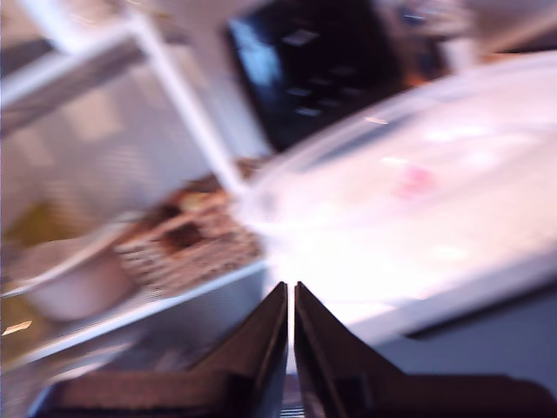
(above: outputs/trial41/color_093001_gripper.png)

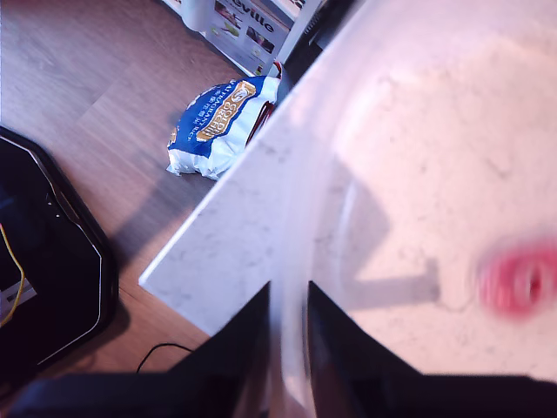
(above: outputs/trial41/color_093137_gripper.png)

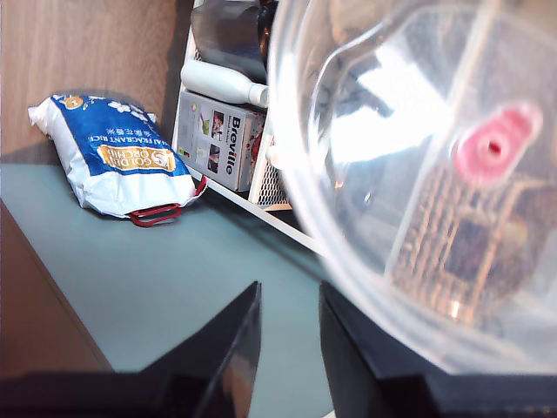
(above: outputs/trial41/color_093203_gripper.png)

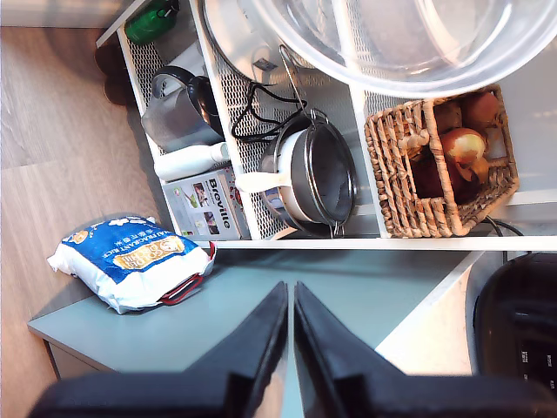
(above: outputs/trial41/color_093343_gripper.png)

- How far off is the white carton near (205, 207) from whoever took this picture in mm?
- Approximately 1001 millimeters.
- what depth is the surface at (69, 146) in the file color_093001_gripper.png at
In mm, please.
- 852 millimeters or so.
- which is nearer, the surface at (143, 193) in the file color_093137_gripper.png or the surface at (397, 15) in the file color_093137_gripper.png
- Looks like the surface at (397, 15) in the file color_093137_gripper.png.
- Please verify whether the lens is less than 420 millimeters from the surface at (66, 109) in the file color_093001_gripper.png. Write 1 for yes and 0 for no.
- 0
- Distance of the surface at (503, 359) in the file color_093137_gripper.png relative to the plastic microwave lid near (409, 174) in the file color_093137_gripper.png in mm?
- Roughly 104 millimeters.
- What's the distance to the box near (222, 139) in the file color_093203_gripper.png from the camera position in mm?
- Maybe 888 millimeters.
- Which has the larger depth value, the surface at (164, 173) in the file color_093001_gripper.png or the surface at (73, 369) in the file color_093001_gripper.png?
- That's the surface at (164, 173) in the file color_093001_gripper.png.
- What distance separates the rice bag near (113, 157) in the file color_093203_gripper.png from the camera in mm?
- 842 millimeters, roughly.
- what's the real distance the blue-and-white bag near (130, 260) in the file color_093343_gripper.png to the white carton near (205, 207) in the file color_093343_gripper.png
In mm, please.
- Just about 216 millimeters.
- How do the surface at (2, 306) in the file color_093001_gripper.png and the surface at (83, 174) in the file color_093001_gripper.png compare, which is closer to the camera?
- It looks like the surface at (2, 306) in the file color_093001_gripper.png is nearer.
